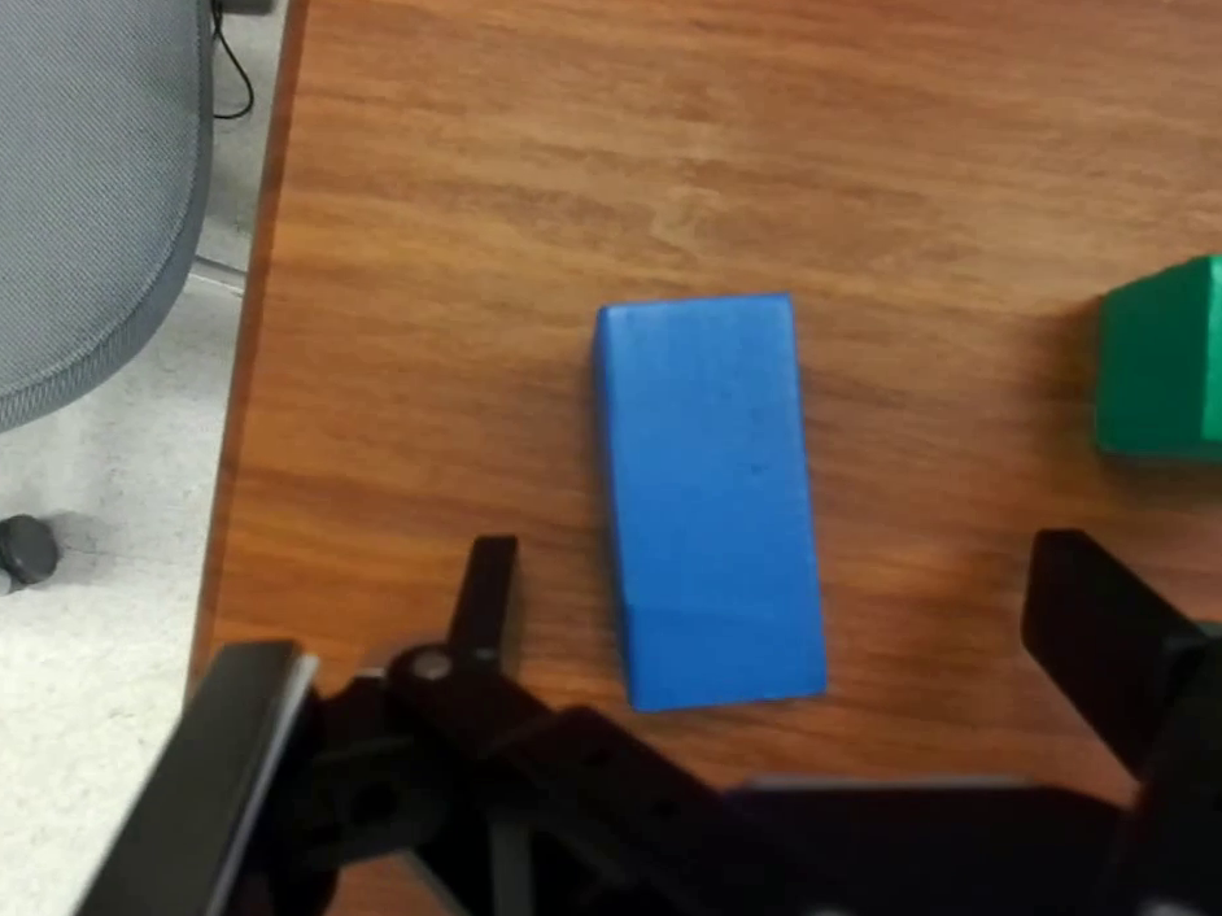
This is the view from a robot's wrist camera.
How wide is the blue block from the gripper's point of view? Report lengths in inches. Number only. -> 1.2
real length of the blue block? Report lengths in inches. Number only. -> 2.4
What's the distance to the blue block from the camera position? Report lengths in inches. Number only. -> 5.6
